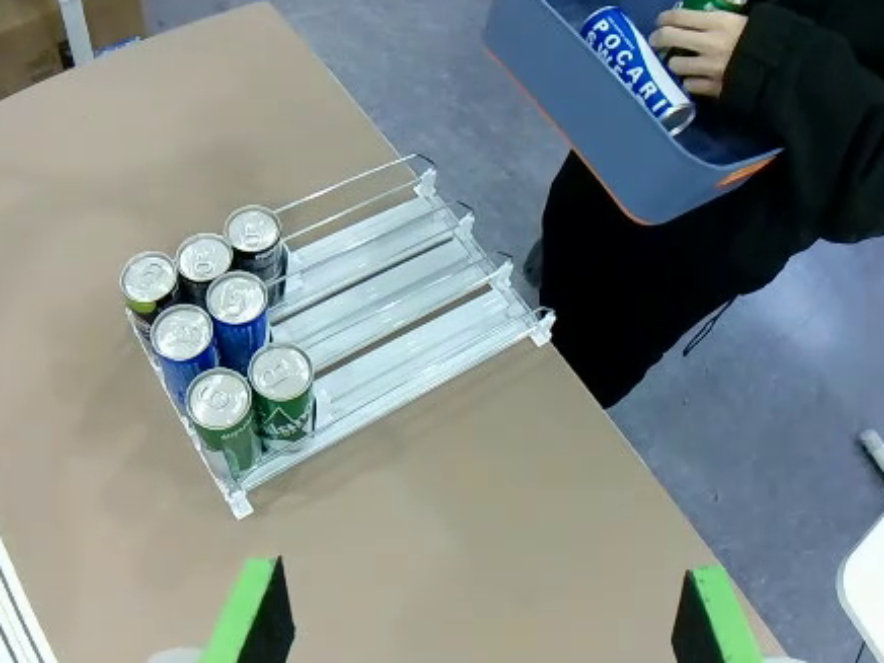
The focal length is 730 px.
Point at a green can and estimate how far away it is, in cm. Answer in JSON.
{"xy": [280, 370], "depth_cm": 56.5}
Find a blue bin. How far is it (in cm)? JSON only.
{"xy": [659, 175], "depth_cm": 59.9}
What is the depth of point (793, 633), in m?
1.651
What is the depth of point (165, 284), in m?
0.592
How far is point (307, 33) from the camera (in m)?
2.157
